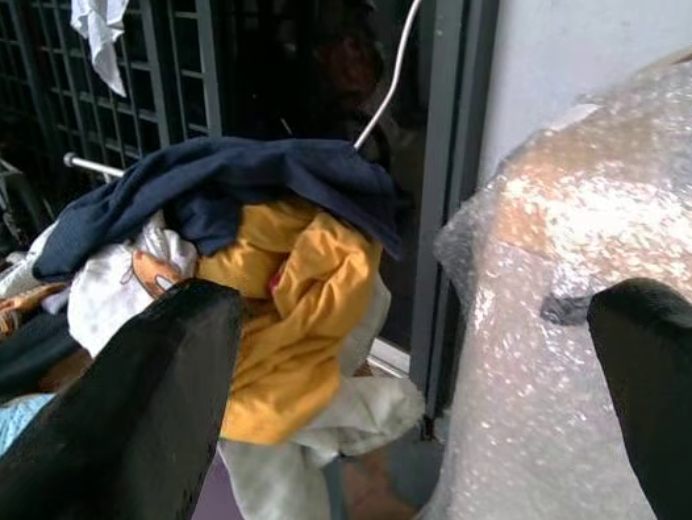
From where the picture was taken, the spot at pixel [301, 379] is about 41 cm away.
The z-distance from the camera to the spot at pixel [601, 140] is 27 cm.
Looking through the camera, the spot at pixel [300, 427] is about 41 cm away.
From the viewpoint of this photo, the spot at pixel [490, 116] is 79 cm away.
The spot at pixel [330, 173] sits 45 cm from the camera.
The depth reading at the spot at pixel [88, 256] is 43 cm.
